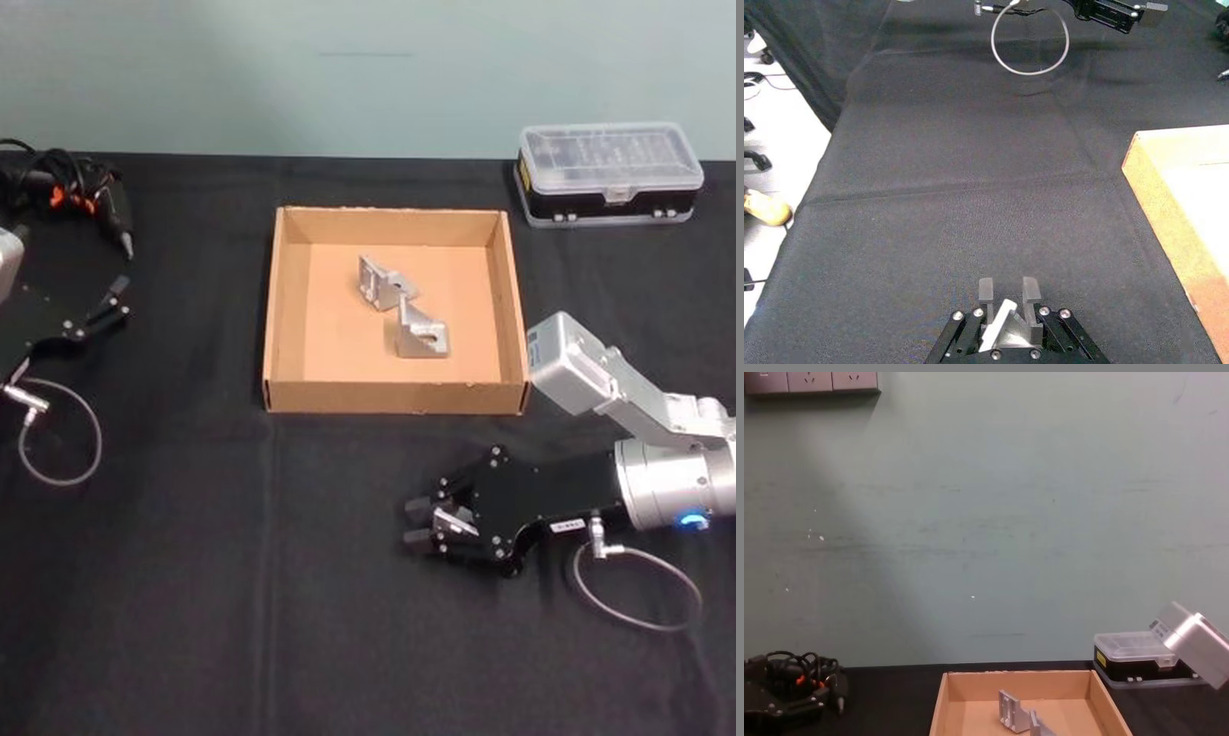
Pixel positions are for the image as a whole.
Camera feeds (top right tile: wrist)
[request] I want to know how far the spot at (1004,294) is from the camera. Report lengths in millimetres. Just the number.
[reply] 192
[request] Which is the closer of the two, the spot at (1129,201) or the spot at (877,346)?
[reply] spot at (877,346)
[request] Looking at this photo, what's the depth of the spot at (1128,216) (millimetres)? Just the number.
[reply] 230
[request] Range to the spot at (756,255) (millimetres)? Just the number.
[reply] 1011
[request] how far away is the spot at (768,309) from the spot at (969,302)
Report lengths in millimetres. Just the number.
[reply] 129
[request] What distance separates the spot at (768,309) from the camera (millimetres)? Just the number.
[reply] 189
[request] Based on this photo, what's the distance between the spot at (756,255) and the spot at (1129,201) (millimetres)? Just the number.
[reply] 1210
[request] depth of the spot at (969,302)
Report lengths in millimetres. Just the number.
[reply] 189
